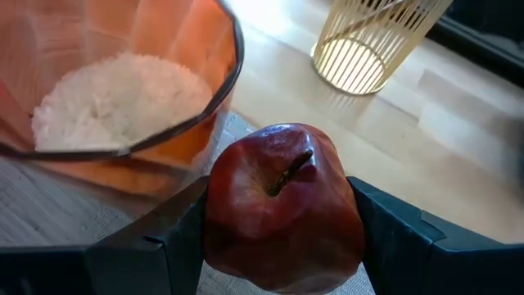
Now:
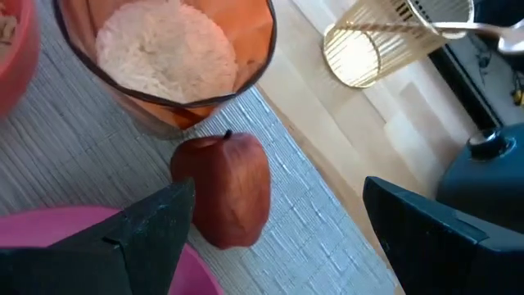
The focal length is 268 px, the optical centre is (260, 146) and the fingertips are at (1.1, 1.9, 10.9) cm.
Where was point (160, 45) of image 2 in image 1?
[115, 104]
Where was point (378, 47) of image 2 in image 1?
[370, 45]
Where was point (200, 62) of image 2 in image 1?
[167, 108]
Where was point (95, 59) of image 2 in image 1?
[30, 143]
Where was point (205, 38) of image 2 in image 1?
[170, 82]
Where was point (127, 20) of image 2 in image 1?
[71, 88]
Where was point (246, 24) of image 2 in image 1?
[209, 53]
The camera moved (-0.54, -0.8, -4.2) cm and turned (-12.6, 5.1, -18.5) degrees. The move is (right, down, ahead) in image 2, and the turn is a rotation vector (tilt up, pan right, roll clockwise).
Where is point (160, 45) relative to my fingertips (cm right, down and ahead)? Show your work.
Match in image 1: (115, 104)
Lens distortion: small
With the camera's turn undone = (115, 104) rotated by (12.6, -5.1, 18.5) degrees = (103, -19)
Disparity in y = -19 - 45 = -64 px
Pixels from centre = -19 - 146 = -165 px
Depth = (focal length * move down - pixels from centre * move ahead) / disparity = (268 * (-0.8) - (-165) * (-4.2)) / (-64) = (-214.4 - 693) / (-64) = -907.4 / (-64) = 14.2 cm
Right of the camera = (x - centre x) * depth / focal length = (160 - 260) * 14.2 / 268 = -5.3 cm
Down from the camera = (y - centre y) * depth / focal length = (45 - 146) * 14.2 / 268 = -5.4 cm
Offset = (right, down, depth) - fingertips = (-5.3, -5.4, 14.2) - (1.1, 1.9, 10.9) = (-6.4, -7.3, 3.3) cm
Would the fingertips close on that exact spot? no
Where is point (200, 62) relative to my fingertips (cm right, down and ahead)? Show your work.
Match in image 1: (167, 108)
Lens distortion: small
With the camera's turn undone = (167, 108) rotated by (12.6, -5.1, 18.5) degrees = (161, 8)
Disparity in y = 8 - 62 = -54 px
Pixels from centre = 8 - 146 = -138 px
Depth = (focal length * move down - pixels from centre * move ahead) / disparity = (268 * (-0.8) - (-138) * (-4.2)) / (-54) = (-214.4 - 579.6) / (-54) = -794 / (-54) = 14.7 cm
Right of the camera = (x - centre x) * depth / focal length = (200 - 260) * 14.7 / 268 = -3.3 cm
Down from the camera = (y - centre y) * depth / focal length = (62 - 146) * 14.7 / 268 = -4.6 cm
Offset = (right, down, depth) - fingertips = (-3.3, -4.6, 14.7) - (1.1, 1.9, 10.9) = (-4.4, -6.5, 3.8) cm
Would the fingertips close on that exact spot? no
